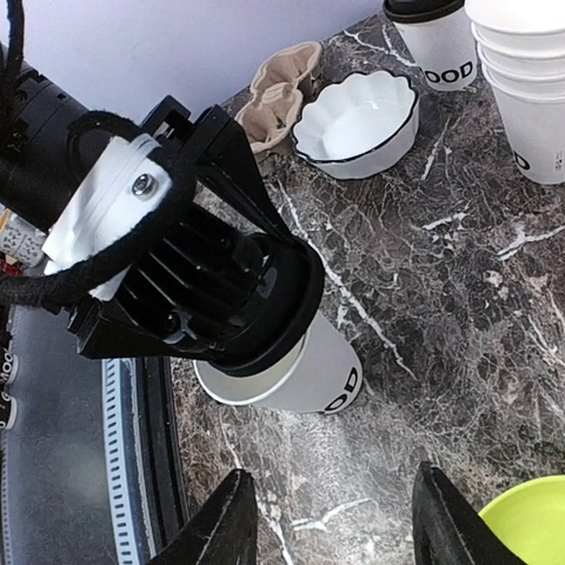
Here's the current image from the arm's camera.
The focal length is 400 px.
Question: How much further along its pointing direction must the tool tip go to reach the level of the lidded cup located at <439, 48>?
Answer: 0.352 m forward.

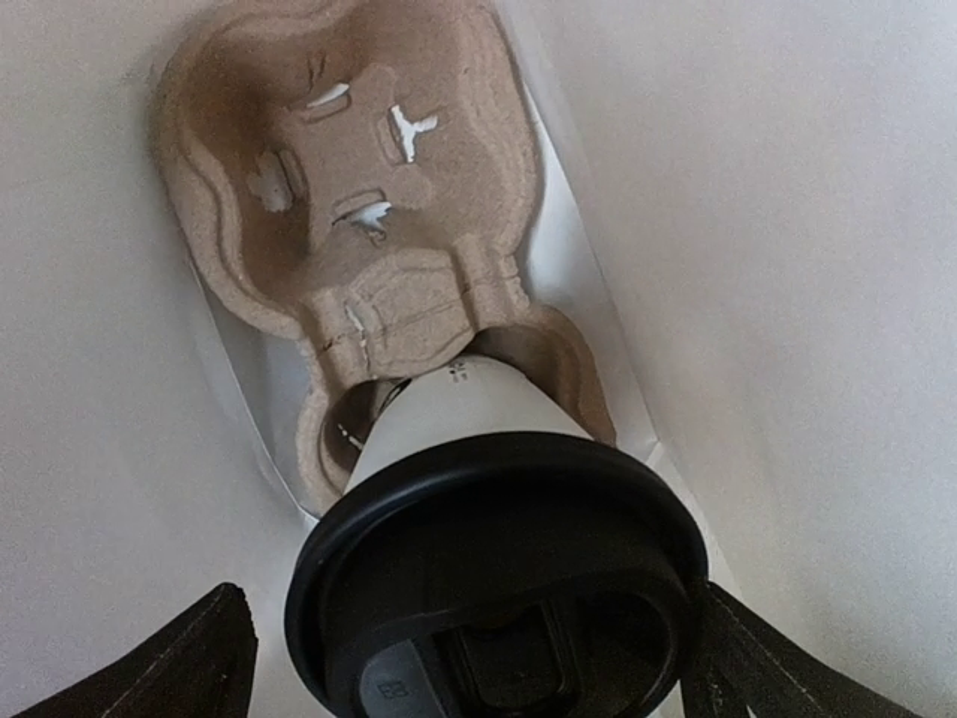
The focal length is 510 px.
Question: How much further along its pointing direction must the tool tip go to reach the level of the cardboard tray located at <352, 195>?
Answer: 0.138 m forward.

